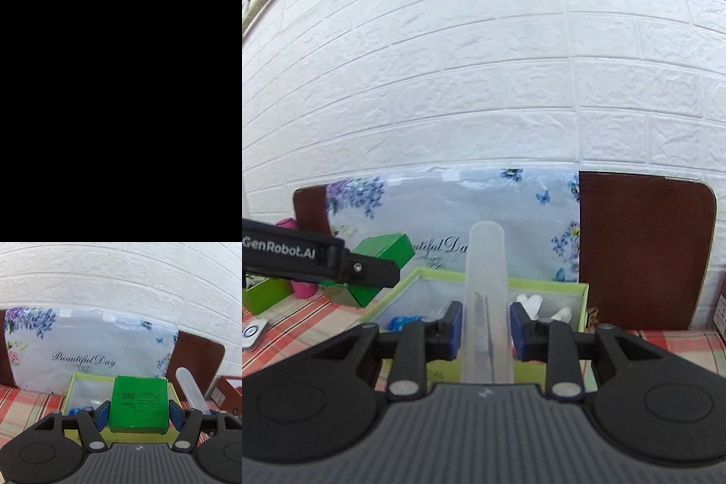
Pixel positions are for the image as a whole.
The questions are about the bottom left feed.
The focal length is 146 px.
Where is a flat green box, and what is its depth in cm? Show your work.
Location: (139, 403)
Edges: (110, 404), (168, 405)
Size in the image = √((168 − 110)² + (405 − 404)²) = 58 px
True size ≈ 5.6 cm
Distance from the camera = focal length × true size / size in the image = 146 × 5.6 / 58 = 14.1 cm
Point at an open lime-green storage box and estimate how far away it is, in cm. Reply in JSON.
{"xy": [69, 391], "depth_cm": 29.8}
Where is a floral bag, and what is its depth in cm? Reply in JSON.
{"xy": [87, 352], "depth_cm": 34.8}
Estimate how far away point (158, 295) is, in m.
0.332
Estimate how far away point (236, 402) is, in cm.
41.9
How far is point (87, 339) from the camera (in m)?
0.330
